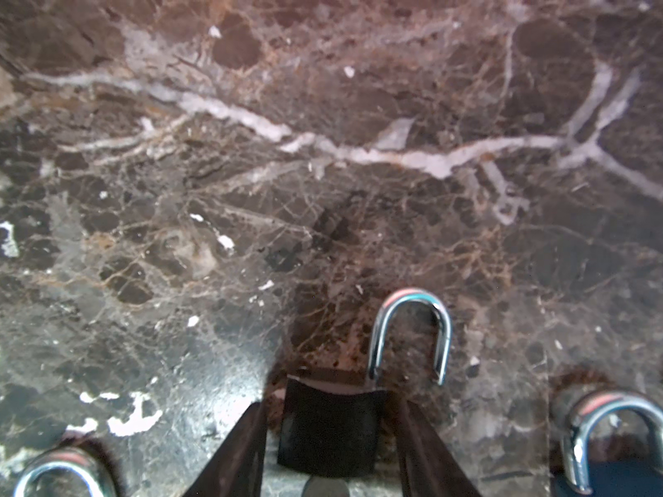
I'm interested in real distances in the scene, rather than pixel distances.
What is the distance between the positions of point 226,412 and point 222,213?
6.6cm

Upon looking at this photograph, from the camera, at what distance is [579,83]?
0.090 metres

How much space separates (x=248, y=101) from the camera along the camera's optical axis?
9.4 centimetres

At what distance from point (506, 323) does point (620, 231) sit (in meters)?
0.045

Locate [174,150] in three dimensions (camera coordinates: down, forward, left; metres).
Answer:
(-0.031, 0.096, 0.054)

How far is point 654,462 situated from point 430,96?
0.129 metres

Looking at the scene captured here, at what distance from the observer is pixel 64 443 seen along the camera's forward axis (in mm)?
101

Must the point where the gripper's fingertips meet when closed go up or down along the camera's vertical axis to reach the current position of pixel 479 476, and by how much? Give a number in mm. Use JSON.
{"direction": "down", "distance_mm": 20}

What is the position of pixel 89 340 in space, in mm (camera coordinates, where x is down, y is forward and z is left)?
(31, 99, 88)

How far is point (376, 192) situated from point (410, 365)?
0.056 m

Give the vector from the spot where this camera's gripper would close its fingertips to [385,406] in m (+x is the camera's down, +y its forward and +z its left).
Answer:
(-0.002, 0.003, -0.021)

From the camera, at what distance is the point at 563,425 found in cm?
9.2

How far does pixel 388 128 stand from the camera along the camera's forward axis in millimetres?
93

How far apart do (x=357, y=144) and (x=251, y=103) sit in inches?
1.49

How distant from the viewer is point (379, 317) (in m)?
0.092

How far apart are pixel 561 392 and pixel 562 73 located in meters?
0.097

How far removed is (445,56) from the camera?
9.1 cm

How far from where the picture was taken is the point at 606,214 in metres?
0.091

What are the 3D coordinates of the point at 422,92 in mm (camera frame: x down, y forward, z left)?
(-47, 92, -29)

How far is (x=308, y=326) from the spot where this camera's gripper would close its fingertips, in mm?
29

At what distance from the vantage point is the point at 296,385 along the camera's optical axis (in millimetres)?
85

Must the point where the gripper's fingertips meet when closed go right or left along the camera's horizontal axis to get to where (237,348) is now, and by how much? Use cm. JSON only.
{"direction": "left", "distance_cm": 3.1}
